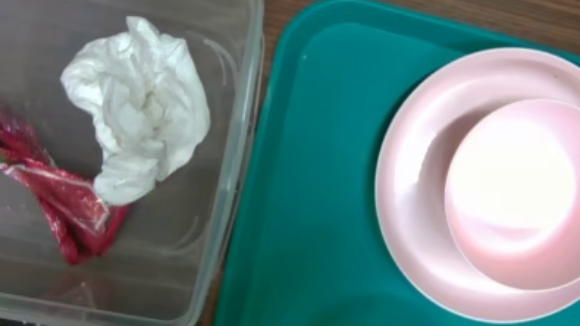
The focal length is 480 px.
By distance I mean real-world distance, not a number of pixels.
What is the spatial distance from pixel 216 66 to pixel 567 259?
0.270m

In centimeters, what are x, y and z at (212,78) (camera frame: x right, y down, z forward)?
(-4.9, -5.5, 32.9)

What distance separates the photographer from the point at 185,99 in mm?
297

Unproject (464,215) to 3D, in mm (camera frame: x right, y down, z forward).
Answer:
(122, 36, 319)

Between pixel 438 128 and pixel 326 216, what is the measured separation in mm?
97

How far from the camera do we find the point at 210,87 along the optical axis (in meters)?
0.329

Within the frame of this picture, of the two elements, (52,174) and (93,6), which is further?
(93,6)

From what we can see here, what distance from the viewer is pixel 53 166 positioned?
30.9 cm

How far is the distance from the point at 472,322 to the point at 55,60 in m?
0.337

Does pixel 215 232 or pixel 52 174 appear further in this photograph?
pixel 52 174

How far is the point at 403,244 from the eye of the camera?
12.31 inches

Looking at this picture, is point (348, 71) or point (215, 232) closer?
point (215, 232)

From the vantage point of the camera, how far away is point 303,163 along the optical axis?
33.2cm

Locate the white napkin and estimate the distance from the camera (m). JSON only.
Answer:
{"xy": [140, 97], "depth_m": 0.285}

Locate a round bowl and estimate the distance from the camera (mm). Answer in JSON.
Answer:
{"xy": [538, 184], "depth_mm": 317}

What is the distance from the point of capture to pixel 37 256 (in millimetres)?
339

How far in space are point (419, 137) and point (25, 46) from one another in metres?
0.264

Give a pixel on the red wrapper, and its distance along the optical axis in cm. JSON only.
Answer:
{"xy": [22, 169], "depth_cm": 30.1}

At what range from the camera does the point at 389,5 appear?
12.57 inches

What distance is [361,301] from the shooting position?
1.083ft
